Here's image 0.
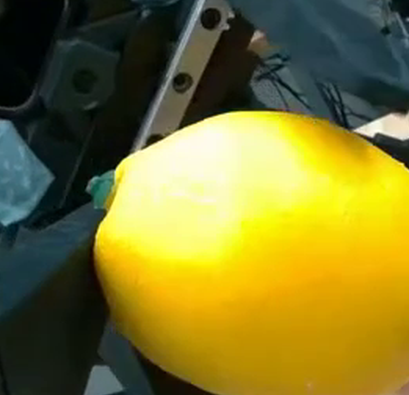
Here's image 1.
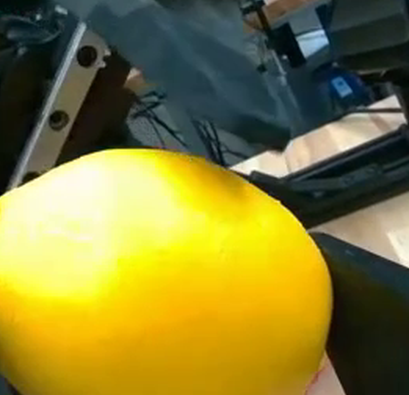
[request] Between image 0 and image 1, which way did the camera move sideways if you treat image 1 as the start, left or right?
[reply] left
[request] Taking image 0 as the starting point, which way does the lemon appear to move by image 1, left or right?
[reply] left
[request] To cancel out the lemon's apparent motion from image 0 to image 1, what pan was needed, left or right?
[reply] left
